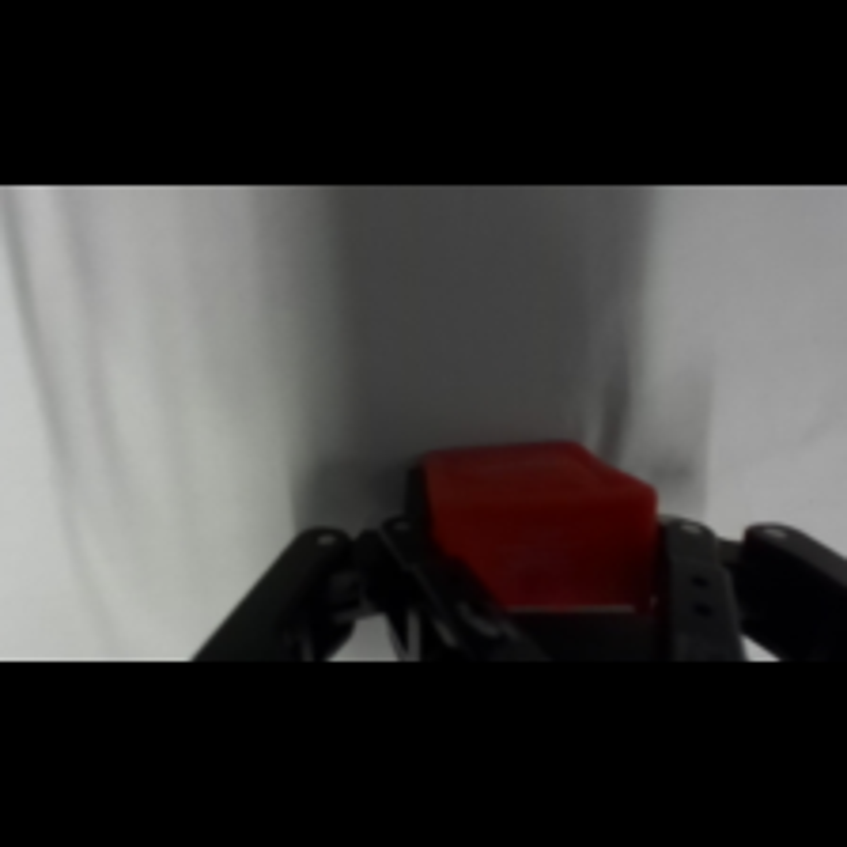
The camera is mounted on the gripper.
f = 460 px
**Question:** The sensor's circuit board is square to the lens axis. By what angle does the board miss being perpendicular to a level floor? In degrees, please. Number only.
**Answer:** 80

